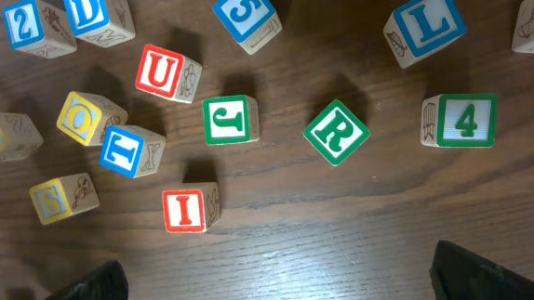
> If only the left half of the picture were kept, would the yellow-topped cube at pixel [90, 112] be cropped out?
No
> In a Ken Burns effect going from the wooden cube at pixel [192, 202] to the yellow-topped cube at pixel [90, 112], does the view drift right or left?
Left
> If the block at pixel [425, 26] and the wooden cube at pixel [192, 202] swapped places, on which side of the block at pixel [425, 26] would the wooden cube at pixel [192, 202] then be in the image, left or right?
Right
> Going to the block at pixel [425, 26] and then back again, does the gripper move leftward first, in the camera's view?
No
